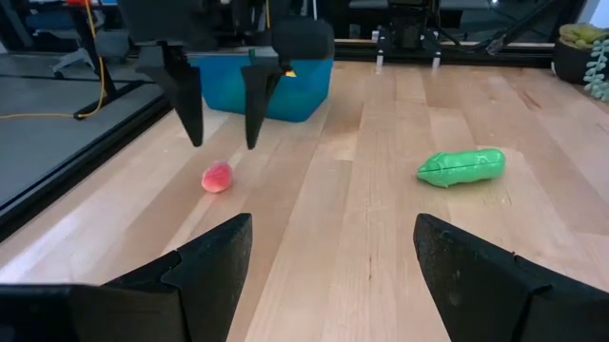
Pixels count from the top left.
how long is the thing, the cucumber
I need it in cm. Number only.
8.3
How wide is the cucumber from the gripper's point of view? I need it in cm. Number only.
3.0
